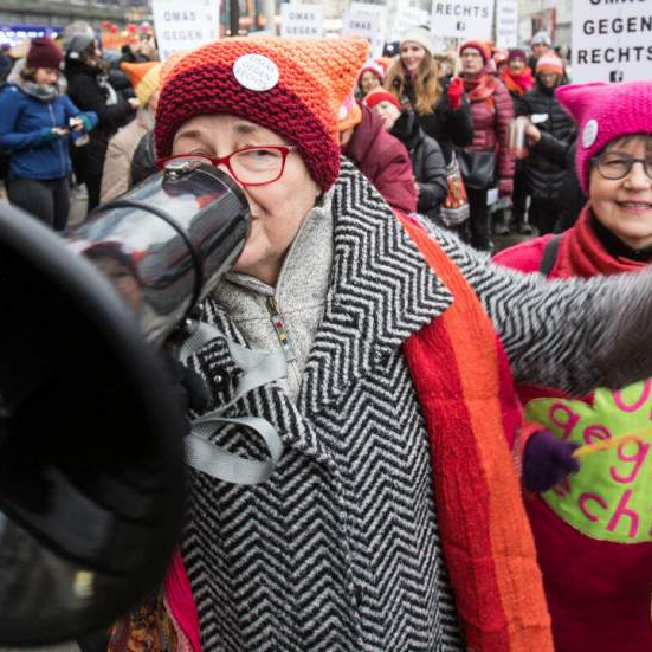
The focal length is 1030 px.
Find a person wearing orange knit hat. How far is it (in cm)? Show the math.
Location: (130, 130)
Edge pixels: (107, 201), (153, 62)
Size in the image = √((153 − 107)² + (201 − 62)²) = 146 px
True size ≈ 68.6 cm
Distance from the camera = focal length × true size ÷ size in the image = 1030 × 68.6 ÷ 146 = 484.0 cm
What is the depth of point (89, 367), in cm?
179.9
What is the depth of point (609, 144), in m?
2.712
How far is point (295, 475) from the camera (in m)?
2.141
